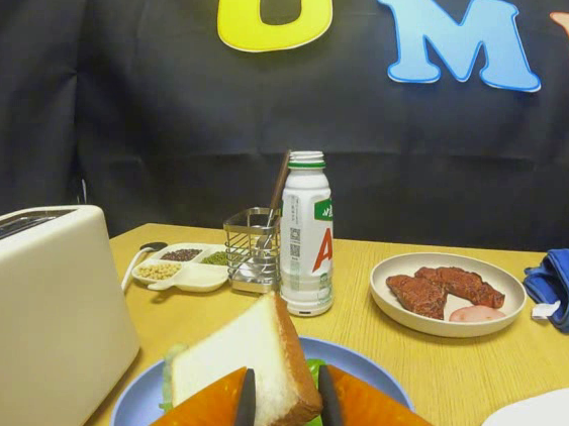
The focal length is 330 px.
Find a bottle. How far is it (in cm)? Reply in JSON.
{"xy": [306, 233], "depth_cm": 34.1}
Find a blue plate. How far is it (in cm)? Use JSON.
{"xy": [139, 414], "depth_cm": 20.2}
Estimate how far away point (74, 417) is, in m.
0.177
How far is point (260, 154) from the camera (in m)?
0.684
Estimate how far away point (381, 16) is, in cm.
53.0
